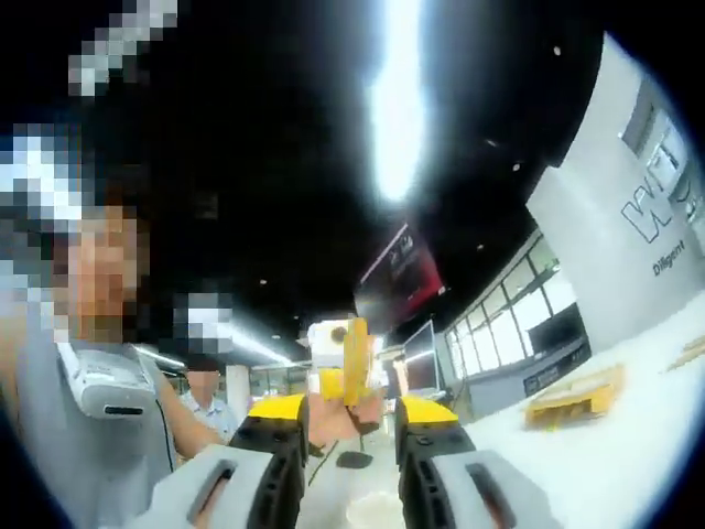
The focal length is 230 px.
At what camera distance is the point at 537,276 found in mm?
3047

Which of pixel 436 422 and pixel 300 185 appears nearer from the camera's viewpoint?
pixel 436 422

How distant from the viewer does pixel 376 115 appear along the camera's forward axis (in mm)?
1521

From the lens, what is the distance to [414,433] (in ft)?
0.23

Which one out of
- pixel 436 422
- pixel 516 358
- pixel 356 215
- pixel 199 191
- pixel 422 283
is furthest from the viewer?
pixel 516 358

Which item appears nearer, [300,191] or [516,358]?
[300,191]

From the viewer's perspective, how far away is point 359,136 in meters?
1.68

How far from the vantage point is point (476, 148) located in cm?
185.5

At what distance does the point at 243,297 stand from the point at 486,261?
399.3cm

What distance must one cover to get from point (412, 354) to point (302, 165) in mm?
1776

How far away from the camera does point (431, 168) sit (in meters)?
2.06

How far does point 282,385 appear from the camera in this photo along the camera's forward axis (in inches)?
175.30

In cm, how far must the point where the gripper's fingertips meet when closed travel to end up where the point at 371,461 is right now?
52.0

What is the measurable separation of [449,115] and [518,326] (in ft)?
12.51

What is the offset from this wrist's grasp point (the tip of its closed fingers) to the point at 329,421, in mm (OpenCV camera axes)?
(-46, 136, 164)

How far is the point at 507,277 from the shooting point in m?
3.90

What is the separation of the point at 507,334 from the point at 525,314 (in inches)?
28.01

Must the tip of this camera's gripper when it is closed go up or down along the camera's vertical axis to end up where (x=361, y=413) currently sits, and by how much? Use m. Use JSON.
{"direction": "down", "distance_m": 0.122}

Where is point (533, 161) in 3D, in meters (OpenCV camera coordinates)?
(2.168, -1.513, 1.886)

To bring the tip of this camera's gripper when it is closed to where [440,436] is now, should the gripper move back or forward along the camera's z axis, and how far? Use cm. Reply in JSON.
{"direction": "back", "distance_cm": 6.2}

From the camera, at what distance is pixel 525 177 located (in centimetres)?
211.2

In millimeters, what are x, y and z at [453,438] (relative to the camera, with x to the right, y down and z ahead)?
(35, 53, 64)

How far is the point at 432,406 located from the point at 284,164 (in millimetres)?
2148

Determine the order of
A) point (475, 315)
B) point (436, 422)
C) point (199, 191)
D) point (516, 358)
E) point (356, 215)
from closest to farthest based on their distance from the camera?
1. point (436, 422)
2. point (199, 191)
3. point (356, 215)
4. point (516, 358)
5. point (475, 315)

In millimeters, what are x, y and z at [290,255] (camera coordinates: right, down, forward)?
(-774, -382, 2751)

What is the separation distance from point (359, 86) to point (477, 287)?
419.4 centimetres

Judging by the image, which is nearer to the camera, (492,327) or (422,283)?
(422,283)
